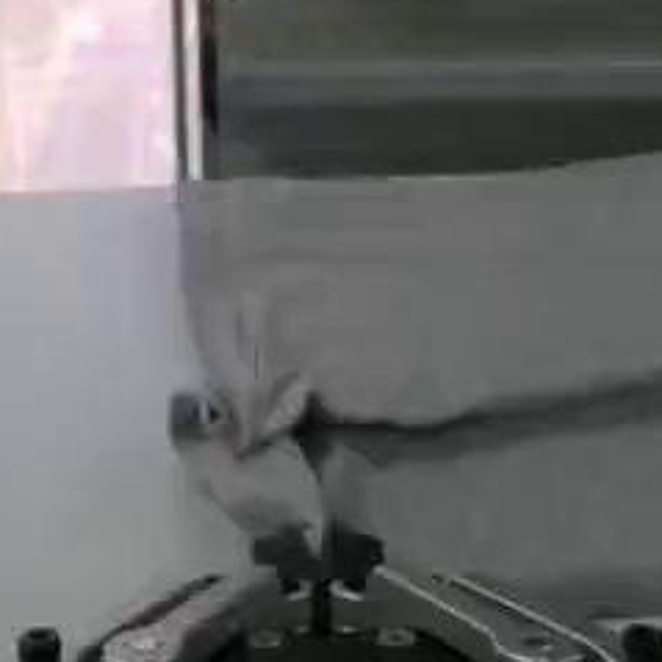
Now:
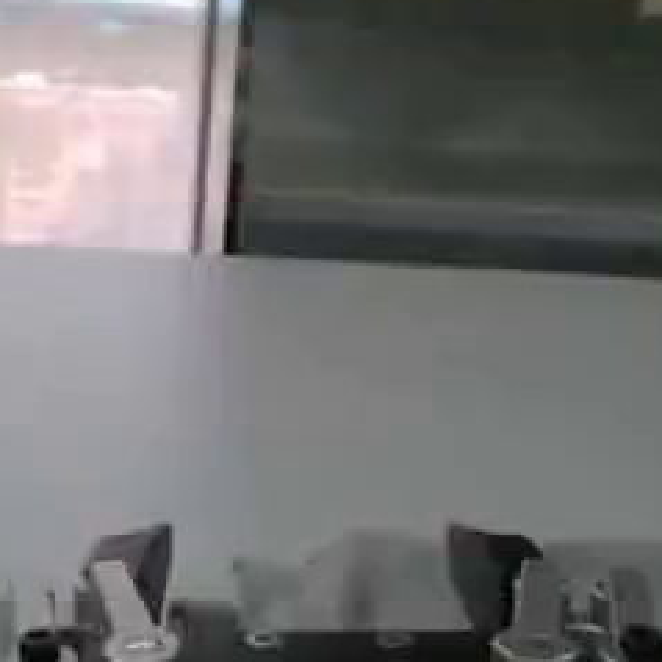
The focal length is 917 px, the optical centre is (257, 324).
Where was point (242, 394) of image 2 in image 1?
[178, 467]
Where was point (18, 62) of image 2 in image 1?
out of view
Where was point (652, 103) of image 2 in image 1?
out of view
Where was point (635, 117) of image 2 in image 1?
out of view
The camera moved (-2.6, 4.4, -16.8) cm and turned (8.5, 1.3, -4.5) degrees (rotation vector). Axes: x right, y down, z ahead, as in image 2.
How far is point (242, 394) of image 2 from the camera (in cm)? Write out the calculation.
In image 1: (178, 467)
Lens distortion: small
With the camera's turn undone = (178, 467) rotated by (-8.5, -1.3, 4.5) degrees = (137, 603)
Disparity in y = 603 - 394 = 209 px
Pixels from centre = 603 - 324 = 279 px
Depth = (focal length * move down - pixels from centre * move ahead) / disparity = (917 * 4.4 - 279 * (-16.8)) / 209 = (4034.8 - (-4687.2)) / 209 = 8722 / 209 = 41.7 cm
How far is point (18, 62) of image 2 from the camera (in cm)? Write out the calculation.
In image 1: out of view, so can't triangulate
Depth by eye: about 165.5 cm
